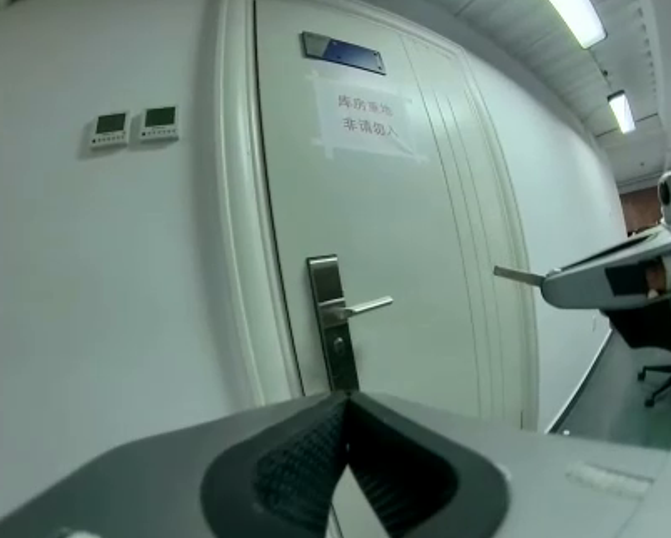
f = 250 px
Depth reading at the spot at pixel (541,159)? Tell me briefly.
That's 1127 mm.
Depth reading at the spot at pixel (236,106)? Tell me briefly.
That's 496 mm.
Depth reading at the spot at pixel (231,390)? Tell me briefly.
That's 443 mm.
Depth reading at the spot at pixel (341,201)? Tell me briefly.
That's 579 mm.
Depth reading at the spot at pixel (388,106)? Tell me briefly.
That's 680 mm.
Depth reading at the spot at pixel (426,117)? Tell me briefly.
That's 742 mm.
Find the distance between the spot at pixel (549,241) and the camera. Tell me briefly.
I'd estimate 1025 mm.
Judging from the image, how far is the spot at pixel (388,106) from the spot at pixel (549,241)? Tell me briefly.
My estimate is 1041 mm.
